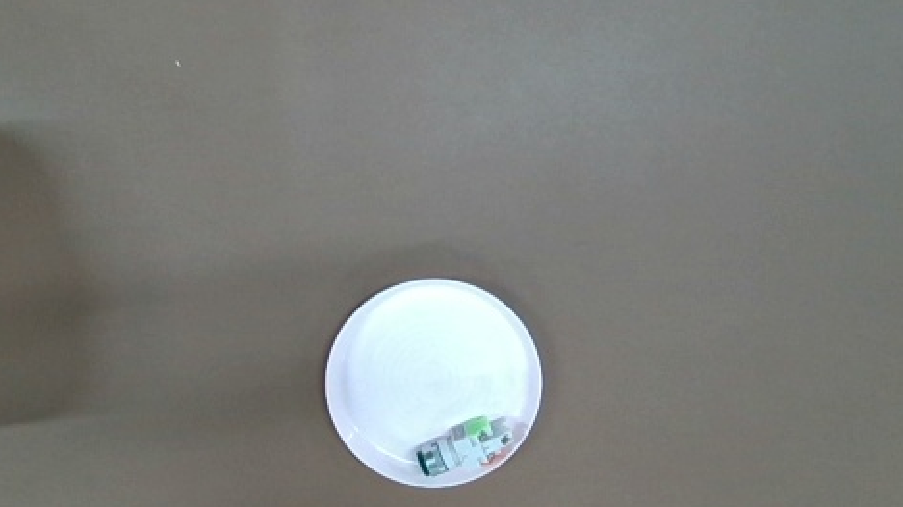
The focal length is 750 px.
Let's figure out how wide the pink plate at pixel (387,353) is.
Roughly 18.5 centimetres
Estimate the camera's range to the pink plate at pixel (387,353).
Roughly 64.2 centimetres
